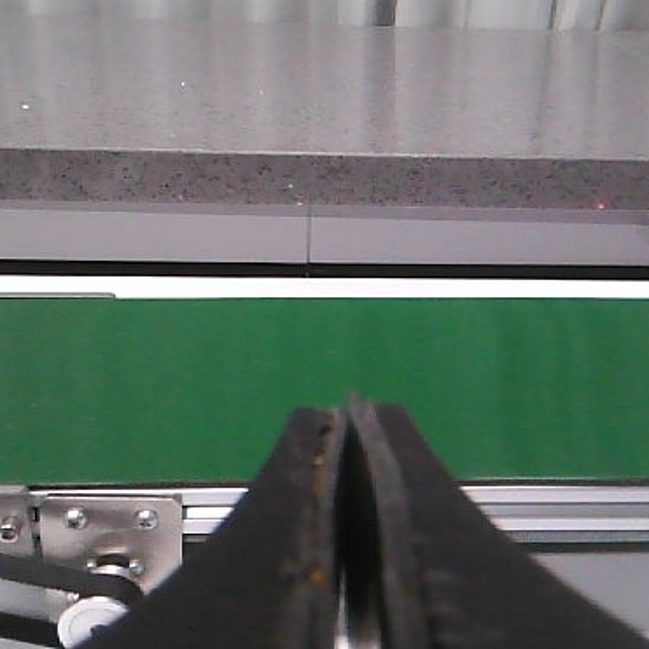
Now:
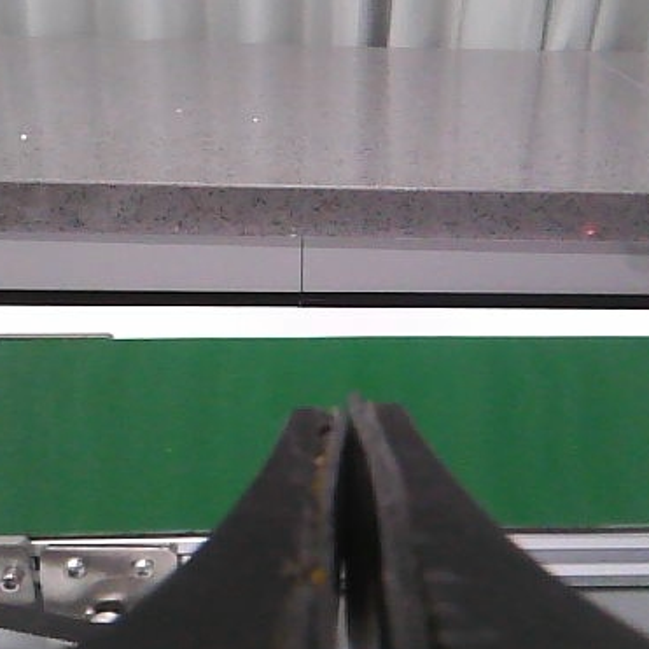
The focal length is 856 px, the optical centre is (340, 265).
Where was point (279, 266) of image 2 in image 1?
[284, 237]
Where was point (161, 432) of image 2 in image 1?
[165, 388]
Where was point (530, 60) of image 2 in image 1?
[539, 39]
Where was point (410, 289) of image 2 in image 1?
[417, 260]
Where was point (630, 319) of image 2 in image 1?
[642, 290]
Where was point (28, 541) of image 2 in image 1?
[28, 491]
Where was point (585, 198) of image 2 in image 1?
[596, 165]
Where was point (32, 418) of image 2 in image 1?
[32, 374]
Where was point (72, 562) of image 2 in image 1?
[73, 513]
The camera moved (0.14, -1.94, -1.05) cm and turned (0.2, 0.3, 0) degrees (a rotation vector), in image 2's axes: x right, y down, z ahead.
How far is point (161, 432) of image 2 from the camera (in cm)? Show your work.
Same point in image 1: (165, 388)
Lens distortion: small
Corrected for the turn = (165, 388) rotated by (-0.2, -0.3, 0) degrees = (160, 391)
Parallax in y = 391 − 432 = -41 px
Pixels from centre = 391 − 265 = 126 px
Depth = (focal length × move down − pixels from centre × move ahead) / parallax = (856 × (-1.94) − 126 × (-1.05)) / (-41) = (-1660.64 − (-132.3)) / (-41) = -1528.34 / (-41) = 37.3 cm
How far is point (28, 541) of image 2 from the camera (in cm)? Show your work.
Same point in image 1: (28, 491)
Lens distortion: small
Corrected for the turn = (28, 491) rotated by (-0.2, -0.3, 0) degrees = (23, 495)
Parallax in y = 495 − 541 = -46 px
Pixels from centre = 495 − 265 = 230 px
Depth = (focal length × move down − pixels from centre × move ahead) / parallax = (856 × (-1.94) − 230 × (-1.05)) / (-46) = (-1660.64 − (-241.5)) / (-46) = -1419.14 / (-46) = 30.9 cm
